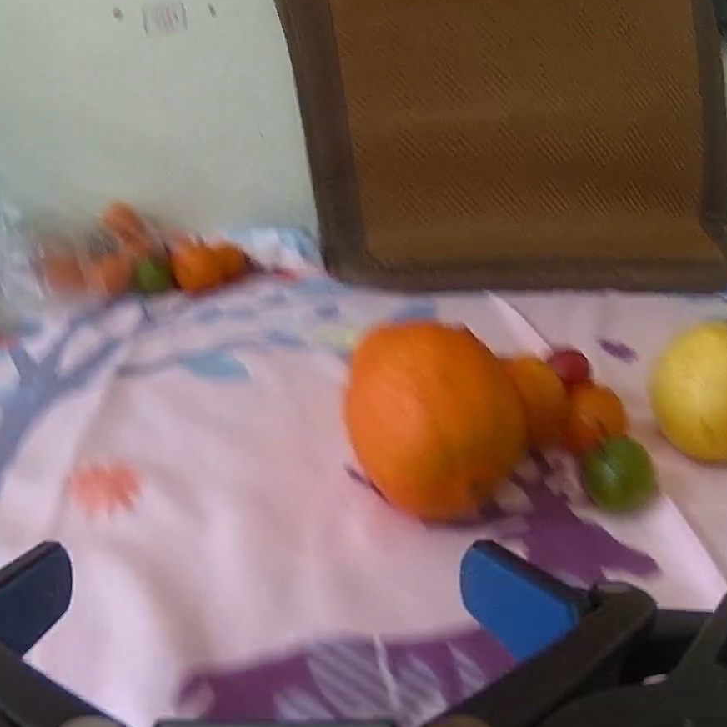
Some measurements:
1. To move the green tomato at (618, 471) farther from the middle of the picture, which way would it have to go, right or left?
right
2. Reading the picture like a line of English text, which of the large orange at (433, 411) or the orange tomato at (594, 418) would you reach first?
the large orange
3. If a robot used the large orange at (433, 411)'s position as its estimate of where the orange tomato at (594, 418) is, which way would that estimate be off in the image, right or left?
left
